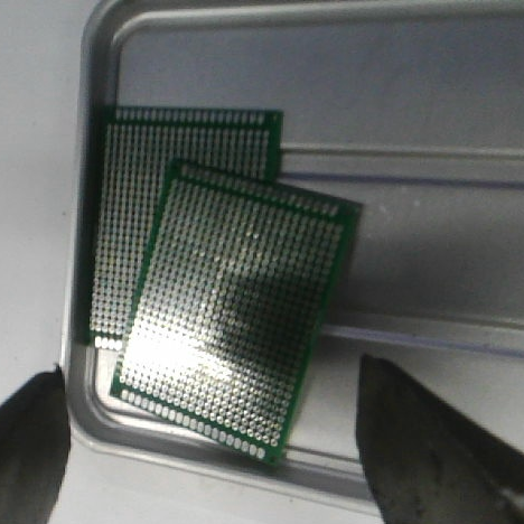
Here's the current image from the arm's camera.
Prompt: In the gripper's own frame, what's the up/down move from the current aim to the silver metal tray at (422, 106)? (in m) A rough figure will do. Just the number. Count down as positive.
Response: -0.06

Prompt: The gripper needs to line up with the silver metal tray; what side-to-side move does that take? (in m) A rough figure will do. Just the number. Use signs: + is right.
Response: +0.06

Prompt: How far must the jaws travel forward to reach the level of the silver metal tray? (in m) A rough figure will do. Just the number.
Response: 0.07

